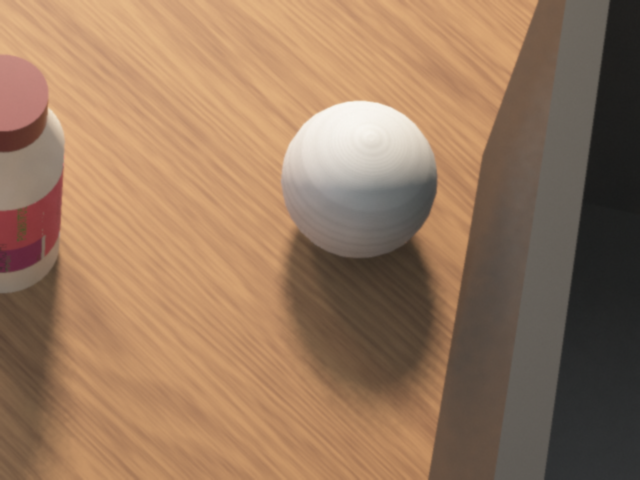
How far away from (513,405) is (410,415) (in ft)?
0.614

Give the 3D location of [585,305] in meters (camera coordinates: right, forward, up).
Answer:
(0.098, 0.807, -0.024)

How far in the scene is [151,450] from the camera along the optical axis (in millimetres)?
758

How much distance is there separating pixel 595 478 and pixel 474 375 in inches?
4.13

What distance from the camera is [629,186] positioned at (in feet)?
2.675

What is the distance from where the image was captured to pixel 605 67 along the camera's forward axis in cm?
75.6

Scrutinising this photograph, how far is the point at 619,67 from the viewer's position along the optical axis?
2.476 feet

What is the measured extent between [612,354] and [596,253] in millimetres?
43

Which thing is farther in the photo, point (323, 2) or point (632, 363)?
point (323, 2)

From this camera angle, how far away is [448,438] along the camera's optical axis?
0.727 m

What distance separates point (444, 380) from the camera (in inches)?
30.99

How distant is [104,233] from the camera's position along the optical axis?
2.622 feet

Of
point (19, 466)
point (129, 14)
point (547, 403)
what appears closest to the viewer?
point (547, 403)

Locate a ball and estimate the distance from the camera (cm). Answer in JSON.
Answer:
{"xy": [359, 179], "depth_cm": 76.3}

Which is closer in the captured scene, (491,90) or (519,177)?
(519,177)

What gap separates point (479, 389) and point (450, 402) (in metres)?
0.082

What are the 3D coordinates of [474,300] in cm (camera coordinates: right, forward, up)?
(5.3, 74.2, -2.1)

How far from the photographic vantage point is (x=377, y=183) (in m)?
0.764
